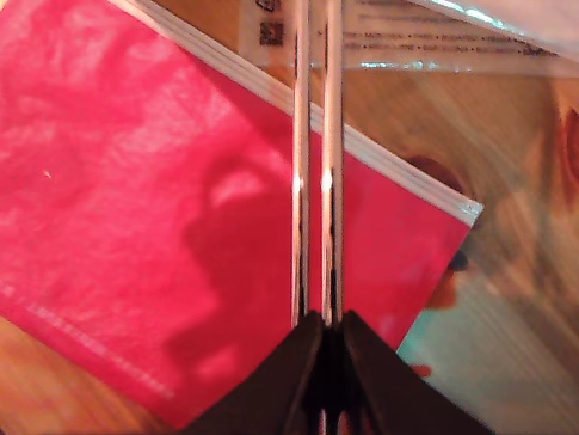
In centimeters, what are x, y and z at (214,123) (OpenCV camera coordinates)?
(-3.8, -4.8, 27.8)

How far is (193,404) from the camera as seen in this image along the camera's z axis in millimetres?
266

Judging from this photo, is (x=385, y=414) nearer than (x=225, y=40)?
Yes

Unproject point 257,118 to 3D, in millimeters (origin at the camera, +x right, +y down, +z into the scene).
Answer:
(-16, -51, 278)

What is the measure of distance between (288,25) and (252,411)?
23.7cm

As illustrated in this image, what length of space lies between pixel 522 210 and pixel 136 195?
0.645 ft

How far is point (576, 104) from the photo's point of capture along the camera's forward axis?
0.277m

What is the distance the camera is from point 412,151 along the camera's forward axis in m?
0.277

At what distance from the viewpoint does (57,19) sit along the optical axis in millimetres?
284

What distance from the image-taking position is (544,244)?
0.271 meters

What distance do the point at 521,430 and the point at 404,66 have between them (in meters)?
0.194

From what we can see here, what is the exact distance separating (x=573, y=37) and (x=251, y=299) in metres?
0.218

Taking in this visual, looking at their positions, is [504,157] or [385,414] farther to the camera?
[504,157]

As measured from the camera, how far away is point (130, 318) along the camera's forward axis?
0.270 m

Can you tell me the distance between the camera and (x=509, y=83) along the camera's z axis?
279 millimetres

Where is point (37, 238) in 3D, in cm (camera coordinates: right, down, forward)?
(-12.3, 1.0, 27.4)

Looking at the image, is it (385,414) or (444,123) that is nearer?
(385,414)

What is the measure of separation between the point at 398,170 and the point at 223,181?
8.9cm

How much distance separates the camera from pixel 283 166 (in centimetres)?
27.6

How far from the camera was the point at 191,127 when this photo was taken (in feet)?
0.913

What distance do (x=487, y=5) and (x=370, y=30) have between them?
64mm
